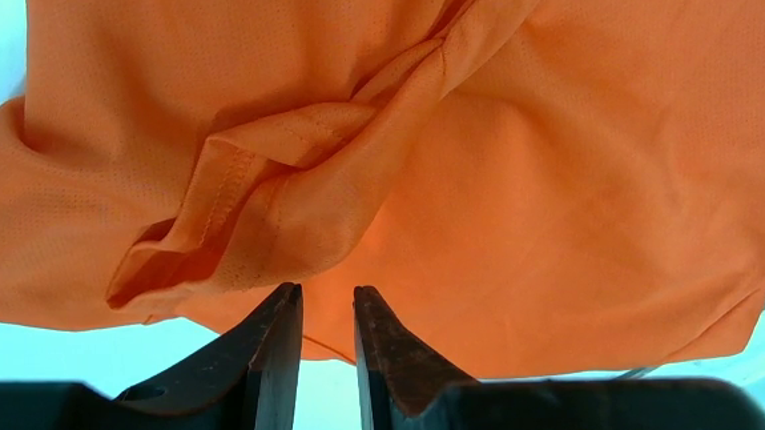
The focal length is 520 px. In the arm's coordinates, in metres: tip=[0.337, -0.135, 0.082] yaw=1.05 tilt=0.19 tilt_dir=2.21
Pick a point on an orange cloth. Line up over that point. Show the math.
Orange cloth: pixel (483, 113)
Spot straight below the gripper: (322, 223)
Gap right in the picture ≈ 0.058 m
Gap up in the picture ≈ 0.023 m
Picture right, in the arm's axes = (cos(yaw), sin(yaw)) = (cos(1.05), sin(1.05)) = (0.498, 0.867)
Picture up, in the arm's axes = (-sin(yaw), cos(yaw)) = (-0.867, 0.498)
Move = gap right × picture right + gap up × picture up = 0.058 × (0.498, 0.867) + 0.023 × (-0.867, 0.498) = (0.009, 0.062) m
Target = tip + move = (0.337, -0.135) + (0.009, 0.062) = (0.346, -0.073) m
Length of the move = √(0.009² + 0.062²) = 0.063 m
Lined up before moving (within 0.02 m)? 0.063 ≥ 0.02, so no
